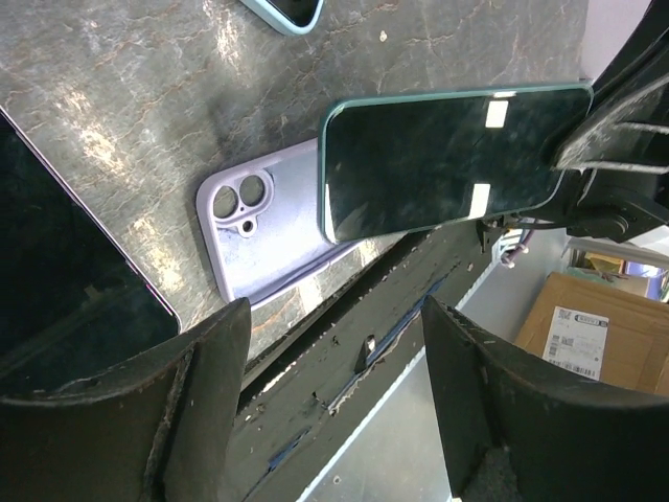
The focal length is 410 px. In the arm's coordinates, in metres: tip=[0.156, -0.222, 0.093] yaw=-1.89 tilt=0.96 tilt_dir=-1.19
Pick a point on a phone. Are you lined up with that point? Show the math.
Phone: at (412, 162)
Where the gripper would land, going straight down: (213, 255)
Offset right in the image ≈ 0.064 m
Offset up in the image ≈ 0.044 m
Image right, in the arm's axes = (cos(yaw), sin(yaw)) = (cos(-1.89), sin(-1.89)) = (-0.314, -0.949)
Image up, in the arm's axes = (-sin(yaw), cos(yaw)) = (0.949, -0.314)
Move = offset right × image right + offset up × image up = 0.064 × (-0.314, -0.949) + 0.044 × (0.949, -0.314) = (0.022, -0.075) m
New position = tip + move = (0.156, -0.222) + (0.022, -0.075) = (0.178, -0.297) m
Distance to move = √(0.022² + (-0.075)²) = 0.078 m
Lined up (within 0.02 m)? 0.078 ≥ 0.02, so no
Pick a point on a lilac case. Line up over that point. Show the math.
Lilac case: at (268, 246)
Where the gripper would land, going straight down: (213, 255)
Offset right in the image ≈ 0.036 m
Offset up in the image ≈ -0.004 m
Image right, in the arm's axes = (cos(yaw), sin(yaw)) = (cos(-1.89), sin(-1.89)) = (-0.314, -0.949)
Image up, in the arm's axes = (-sin(yaw), cos(yaw)) = (0.949, -0.314)
Move = offset right × image right + offset up × image up = 0.036 × (-0.314, -0.949) + (-0.004) × (0.949, -0.314) = (-0.015, -0.033) m
New position = tip + move = (0.156, -0.222) + (-0.015, -0.033) = (0.141, -0.255) m
Distance to move = √((-0.015)² + (-0.033)²) = 0.036 m
Lined up before moving (within 0.02 m)? 0.036 ≥ 0.02, so no
